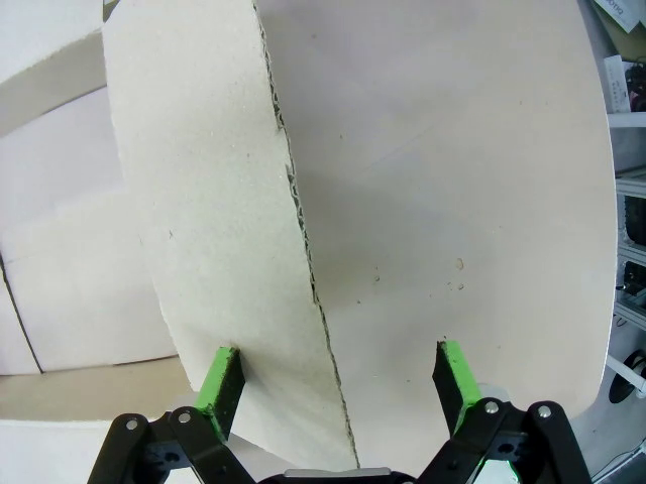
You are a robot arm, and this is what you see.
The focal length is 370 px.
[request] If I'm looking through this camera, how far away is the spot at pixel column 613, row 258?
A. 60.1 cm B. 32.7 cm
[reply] B.
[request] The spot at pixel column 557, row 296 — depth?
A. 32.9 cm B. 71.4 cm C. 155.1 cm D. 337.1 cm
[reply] A.
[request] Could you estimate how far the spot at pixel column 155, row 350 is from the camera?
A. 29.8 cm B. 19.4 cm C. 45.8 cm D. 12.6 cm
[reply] A.
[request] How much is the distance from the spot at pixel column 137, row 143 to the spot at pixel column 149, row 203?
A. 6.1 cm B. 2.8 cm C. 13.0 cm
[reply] B.
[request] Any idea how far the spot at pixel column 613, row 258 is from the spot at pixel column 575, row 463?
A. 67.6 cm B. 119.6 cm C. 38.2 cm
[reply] C.
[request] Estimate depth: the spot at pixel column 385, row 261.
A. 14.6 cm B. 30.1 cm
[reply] B.
